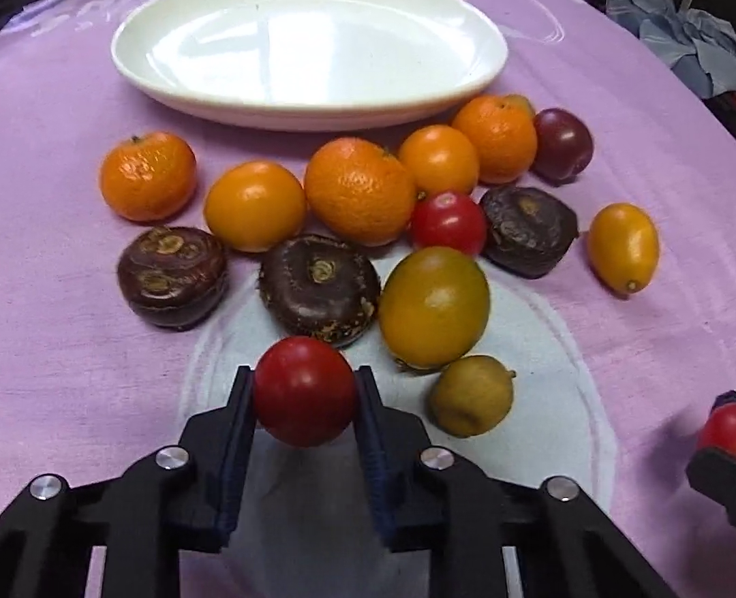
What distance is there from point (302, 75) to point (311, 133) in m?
0.054

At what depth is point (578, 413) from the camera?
0.145 m

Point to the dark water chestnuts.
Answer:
(172,275)

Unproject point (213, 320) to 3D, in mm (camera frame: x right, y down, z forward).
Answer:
(-56, 8, 145)

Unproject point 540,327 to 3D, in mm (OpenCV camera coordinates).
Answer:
(71, 12, 161)

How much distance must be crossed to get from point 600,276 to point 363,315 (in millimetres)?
117

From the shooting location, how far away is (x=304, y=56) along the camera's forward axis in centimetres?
23.3

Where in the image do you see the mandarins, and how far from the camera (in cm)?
(148, 176), 14.4 cm

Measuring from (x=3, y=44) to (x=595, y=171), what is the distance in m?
0.559

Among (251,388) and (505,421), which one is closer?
(251,388)

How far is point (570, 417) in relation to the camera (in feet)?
0.472

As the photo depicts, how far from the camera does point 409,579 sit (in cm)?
10.9

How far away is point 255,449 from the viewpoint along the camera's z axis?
125mm

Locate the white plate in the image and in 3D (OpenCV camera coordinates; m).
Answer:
[309, 39], at (-0.035, -0.178, 0.247)

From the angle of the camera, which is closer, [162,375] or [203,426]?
[203,426]

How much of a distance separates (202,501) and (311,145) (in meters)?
0.172

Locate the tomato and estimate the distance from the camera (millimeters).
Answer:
(304, 389), 104 millimeters

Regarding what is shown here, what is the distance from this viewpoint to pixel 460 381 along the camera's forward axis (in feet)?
0.405

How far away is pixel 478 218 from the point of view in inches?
6.10

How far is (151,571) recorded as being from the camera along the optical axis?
4.6cm

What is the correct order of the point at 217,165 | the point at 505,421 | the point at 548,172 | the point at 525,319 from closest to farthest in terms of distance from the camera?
the point at 505,421 < the point at 525,319 < the point at 217,165 < the point at 548,172
